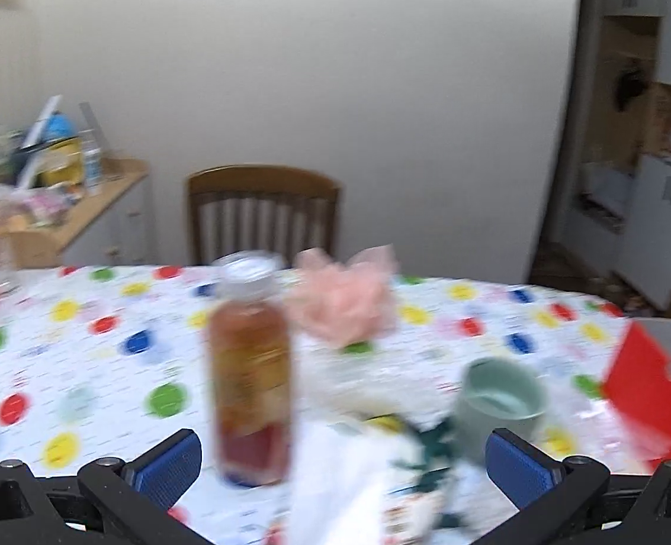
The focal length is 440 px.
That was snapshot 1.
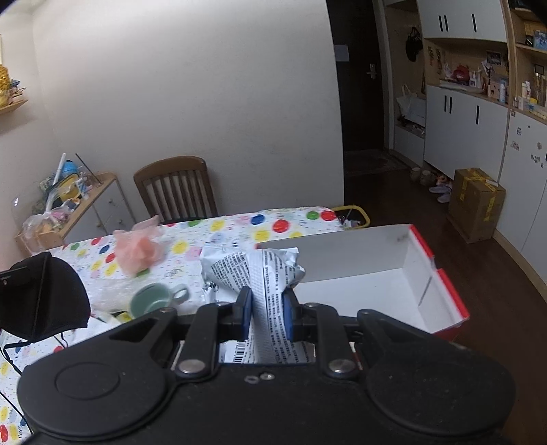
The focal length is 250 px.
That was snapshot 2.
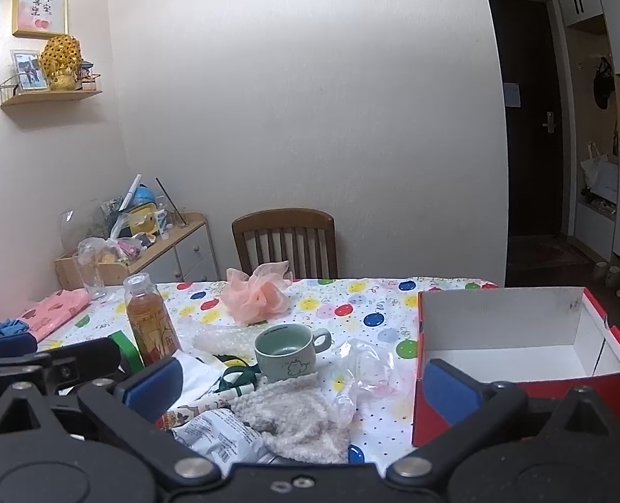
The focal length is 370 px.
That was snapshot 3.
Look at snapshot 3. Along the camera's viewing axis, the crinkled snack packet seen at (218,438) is 0.4 m out.
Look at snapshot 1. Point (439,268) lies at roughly 1.5 m from the camera.
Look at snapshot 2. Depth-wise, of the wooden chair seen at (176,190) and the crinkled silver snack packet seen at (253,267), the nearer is the crinkled silver snack packet.
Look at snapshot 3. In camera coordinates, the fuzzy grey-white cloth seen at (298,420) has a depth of 0.4 m.
